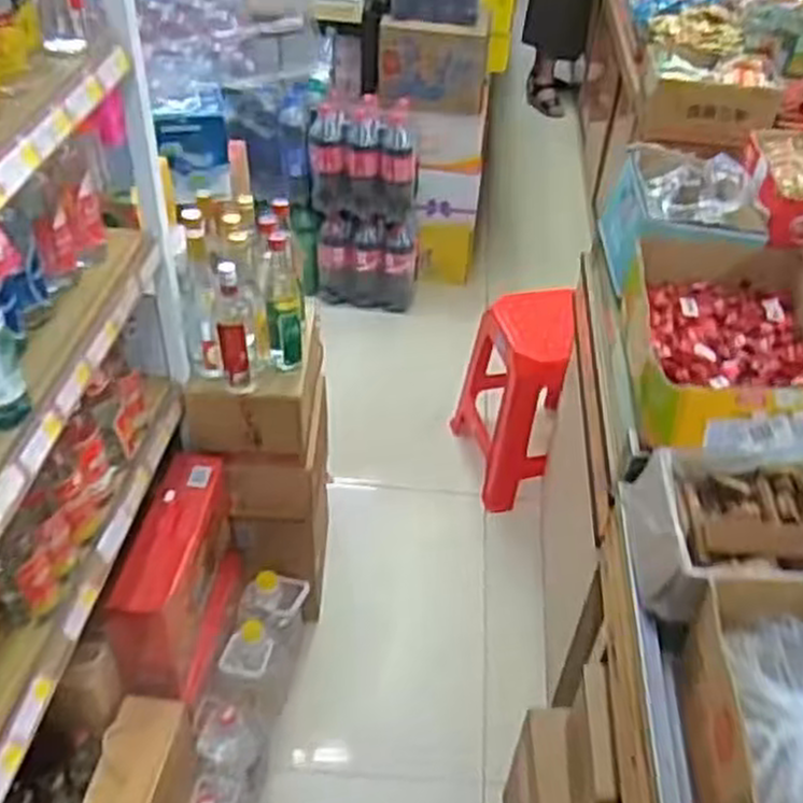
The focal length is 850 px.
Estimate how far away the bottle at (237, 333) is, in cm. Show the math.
Endpoints: (232, 261), (239, 390)
True span ~ 21.8 cm
Span in pixels = sqrt((239 - 232)**2 + (390 - 261)**2) = 129 px
Distance = focal length * true span / span in pixels = 850 * 21.8 / 129 = 143.6 cm
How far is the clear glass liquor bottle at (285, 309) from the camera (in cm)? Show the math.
Endpoints: (285, 232), (285, 370)
True span ~ 24.0 cm
Span in pixels = 370 - 232 = 138 px
Distance = focal length * true span / span in pixels = 850 * 24.0 / 138 = 147.8 cm
